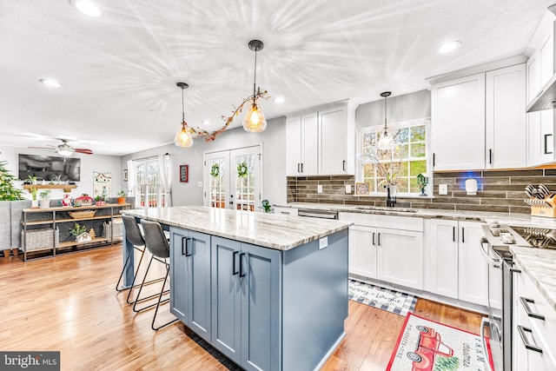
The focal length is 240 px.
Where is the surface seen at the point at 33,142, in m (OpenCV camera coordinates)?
(-6.29, -1.10, 6.30)

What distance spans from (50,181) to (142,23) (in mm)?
8461

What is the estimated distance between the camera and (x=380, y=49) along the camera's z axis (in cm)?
216

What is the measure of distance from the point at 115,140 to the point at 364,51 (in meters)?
6.28

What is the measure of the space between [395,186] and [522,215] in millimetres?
1214

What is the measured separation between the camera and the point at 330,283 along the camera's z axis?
68.7 inches

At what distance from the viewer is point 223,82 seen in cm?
283

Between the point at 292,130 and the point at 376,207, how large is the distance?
1785 millimetres

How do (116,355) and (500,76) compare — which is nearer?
(116,355)

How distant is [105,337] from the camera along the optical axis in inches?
78.1

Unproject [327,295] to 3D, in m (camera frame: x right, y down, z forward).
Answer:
(0.35, 0.77, 1.71)

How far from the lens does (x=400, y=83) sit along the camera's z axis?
9.49 feet

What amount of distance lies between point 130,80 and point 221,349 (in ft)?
9.41

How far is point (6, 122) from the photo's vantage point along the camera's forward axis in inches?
173

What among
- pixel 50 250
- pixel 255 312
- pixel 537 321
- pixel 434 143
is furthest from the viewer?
pixel 50 250

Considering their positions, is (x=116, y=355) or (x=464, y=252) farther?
(x=464, y=252)

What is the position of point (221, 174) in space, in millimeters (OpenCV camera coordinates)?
(-1261, -250, 5422)

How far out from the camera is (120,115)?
4137mm

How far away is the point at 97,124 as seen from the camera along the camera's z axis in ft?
15.4

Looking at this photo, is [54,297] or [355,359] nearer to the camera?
[355,359]

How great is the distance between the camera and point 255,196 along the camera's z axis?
15.5 feet

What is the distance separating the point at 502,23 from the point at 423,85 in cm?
116

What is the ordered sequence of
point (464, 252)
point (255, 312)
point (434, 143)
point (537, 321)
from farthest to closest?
point (434, 143) > point (464, 252) > point (255, 312) > point (537, 321)
